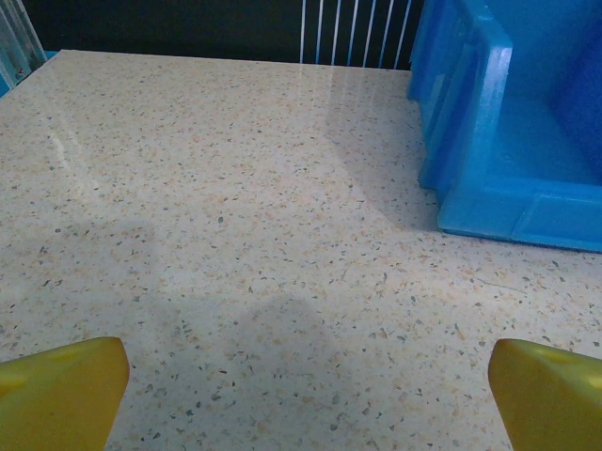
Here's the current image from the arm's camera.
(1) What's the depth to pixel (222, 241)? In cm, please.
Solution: 22.4 centimetres.
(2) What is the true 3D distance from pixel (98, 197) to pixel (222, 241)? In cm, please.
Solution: Looks like 9.5 centimetres.
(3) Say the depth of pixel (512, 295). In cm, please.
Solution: Somewhere near 20.7 centimetres.
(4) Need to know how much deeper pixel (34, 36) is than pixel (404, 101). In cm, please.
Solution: It's 5.5 centimetres deeper.
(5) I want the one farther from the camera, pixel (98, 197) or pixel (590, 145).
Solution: The farther one is pixel (590, 145).
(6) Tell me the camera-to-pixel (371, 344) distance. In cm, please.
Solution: 18.3 centimetres from the camera.
